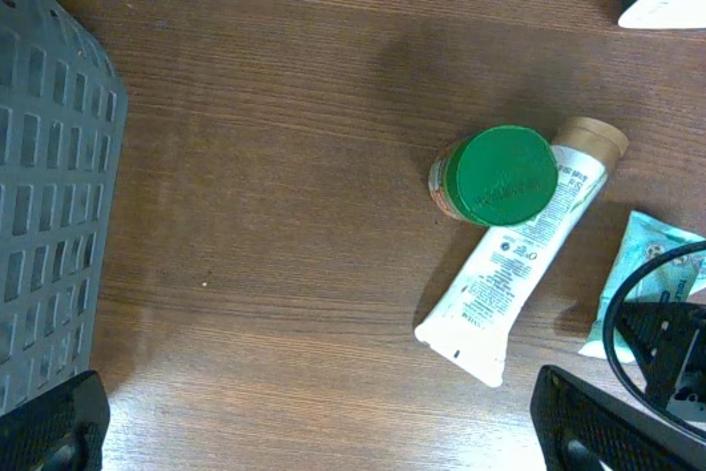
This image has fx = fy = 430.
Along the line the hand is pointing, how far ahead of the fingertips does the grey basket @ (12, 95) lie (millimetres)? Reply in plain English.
The fingertips would draw even with the grey basket @ (12, 95) after a forward move of 148 mm.
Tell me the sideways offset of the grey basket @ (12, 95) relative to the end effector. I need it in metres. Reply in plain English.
Compared with the fingertips, the grey basket @ (12, 95) sits off to the side by 0.152 m to the left.
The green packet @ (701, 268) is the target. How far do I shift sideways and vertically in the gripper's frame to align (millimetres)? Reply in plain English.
To line the gripper up with the green packet @ (701, 268) in its own frame, it should move 292 mm to the right and 92 mm down.
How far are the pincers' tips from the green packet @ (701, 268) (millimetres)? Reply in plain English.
The gap between the jaw tips and the green packet @ (701, 268) is about 376 mm.
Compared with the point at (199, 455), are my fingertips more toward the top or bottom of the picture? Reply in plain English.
The fingertips are closer to the top edge than the point at (199, 455).
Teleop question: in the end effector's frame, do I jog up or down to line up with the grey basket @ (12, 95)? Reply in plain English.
In the end effector's frame, pointing straight at the grey basket @ (12, 95) requires the gripper to move up.
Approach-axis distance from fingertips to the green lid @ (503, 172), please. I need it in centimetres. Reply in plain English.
The fingertips would draw even with the green lid @ (503, 172) after a forward move of 19.8 cm.
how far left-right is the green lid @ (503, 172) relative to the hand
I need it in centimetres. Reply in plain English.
Measured left/right from the fingertips, the green lid @ (503, 172) sits 11.6 cm to the right.
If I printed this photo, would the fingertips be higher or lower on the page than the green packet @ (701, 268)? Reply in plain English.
The fingertips are lower in the photo.
